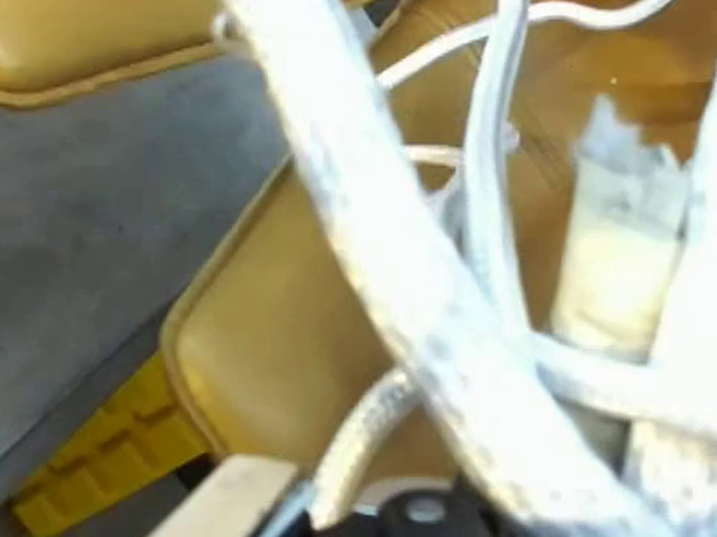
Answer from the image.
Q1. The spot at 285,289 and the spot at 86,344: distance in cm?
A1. 27.0 centimeters.

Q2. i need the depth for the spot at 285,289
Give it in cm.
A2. 37.6 centimeters.

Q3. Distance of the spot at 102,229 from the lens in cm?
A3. 66.7 centimeters.

